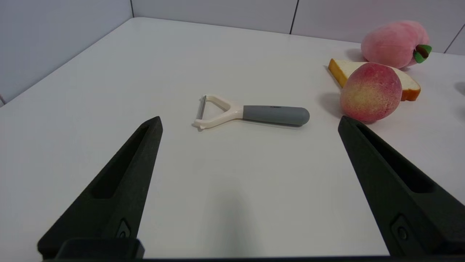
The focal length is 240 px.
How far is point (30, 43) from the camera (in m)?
0.305
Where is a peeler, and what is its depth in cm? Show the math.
Pixel: (289, 115)
Edge pixels: (198, 112), (303, 108)
Apparent span = sqrt((303 - 198)^2 + (112 - 108)^2) = 105 px
Physical span: about 13.4 cm
Distance from the camera = focal length * physical span / apparent span = 240 * 13.4 / 105 = 30.6 cm
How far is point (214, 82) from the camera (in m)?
0.366
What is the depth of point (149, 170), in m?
0.101
